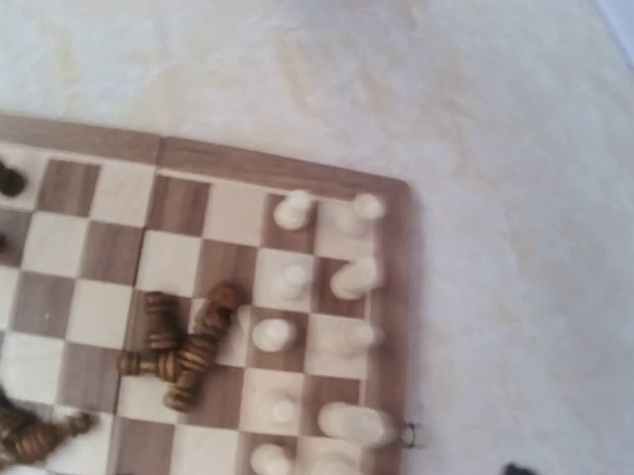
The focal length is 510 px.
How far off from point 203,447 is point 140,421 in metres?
0.032

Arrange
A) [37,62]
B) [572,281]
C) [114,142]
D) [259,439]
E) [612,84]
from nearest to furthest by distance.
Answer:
1. [259,439]
2. [114,142]
3. [37,62]
4. [572,281]
5. [612,84]

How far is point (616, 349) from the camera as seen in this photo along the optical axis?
1.065ft

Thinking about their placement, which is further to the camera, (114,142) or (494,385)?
(494,385)

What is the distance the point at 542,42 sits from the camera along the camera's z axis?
39.4 centimetres

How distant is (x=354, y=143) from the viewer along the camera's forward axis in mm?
320

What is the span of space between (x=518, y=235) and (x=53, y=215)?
0.286 m

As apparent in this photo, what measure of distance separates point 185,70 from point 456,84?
19.2cm

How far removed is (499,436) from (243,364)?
0.166 metres

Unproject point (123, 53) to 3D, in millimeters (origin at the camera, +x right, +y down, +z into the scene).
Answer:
(-120, -117, 299)

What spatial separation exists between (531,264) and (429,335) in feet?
0.307

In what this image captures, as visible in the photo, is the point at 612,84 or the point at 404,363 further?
the point at 612,84

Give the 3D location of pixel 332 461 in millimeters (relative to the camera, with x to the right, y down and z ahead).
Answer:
(9, 106, 228)

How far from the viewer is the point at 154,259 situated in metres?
0.245

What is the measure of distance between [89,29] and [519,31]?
1.096 feet

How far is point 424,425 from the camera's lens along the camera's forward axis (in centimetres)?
27.8

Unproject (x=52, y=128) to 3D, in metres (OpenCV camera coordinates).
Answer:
(-0.139, -0.059, 0.251)

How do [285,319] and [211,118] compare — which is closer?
[285,319]

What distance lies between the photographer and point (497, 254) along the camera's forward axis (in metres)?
0.322

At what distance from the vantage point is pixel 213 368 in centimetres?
23.7

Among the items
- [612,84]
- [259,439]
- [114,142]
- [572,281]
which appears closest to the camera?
[259,439]

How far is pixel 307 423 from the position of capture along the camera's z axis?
24.0 cm

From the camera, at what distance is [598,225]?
35.1cm
